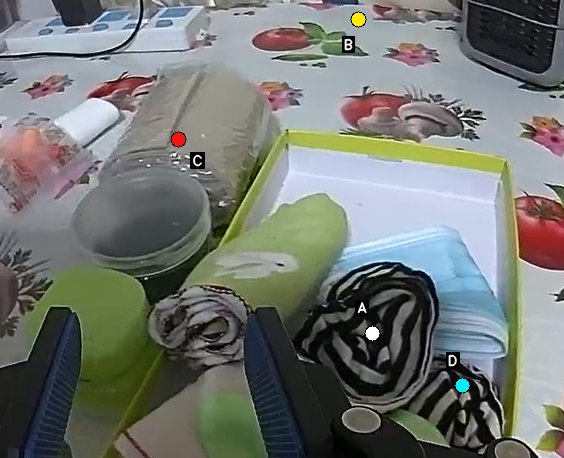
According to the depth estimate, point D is 19.8 cm from the camera.
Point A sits 20.9 cm from the camera.
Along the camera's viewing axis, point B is 56.8 cm out.
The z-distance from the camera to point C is 28.4 cm.
